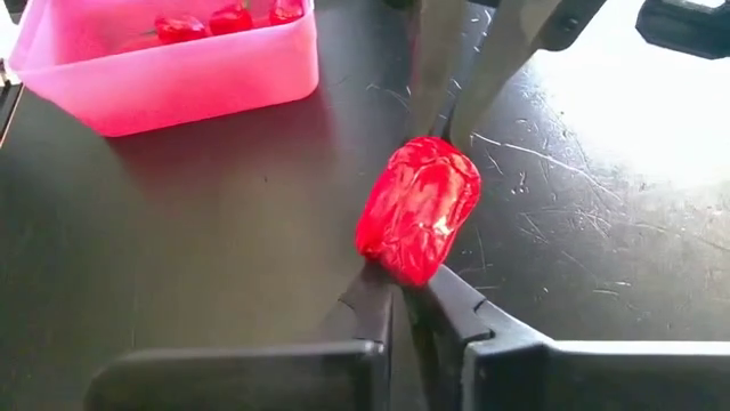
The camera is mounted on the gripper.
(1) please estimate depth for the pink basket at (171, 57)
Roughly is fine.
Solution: About 21 cm
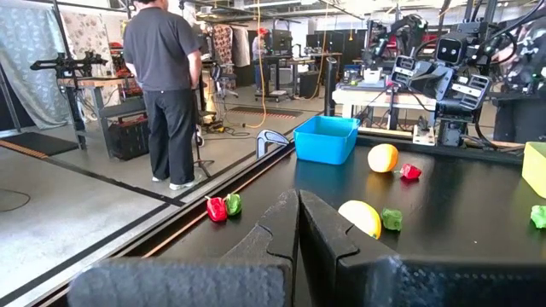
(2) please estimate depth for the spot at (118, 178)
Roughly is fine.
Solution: About 244 cm
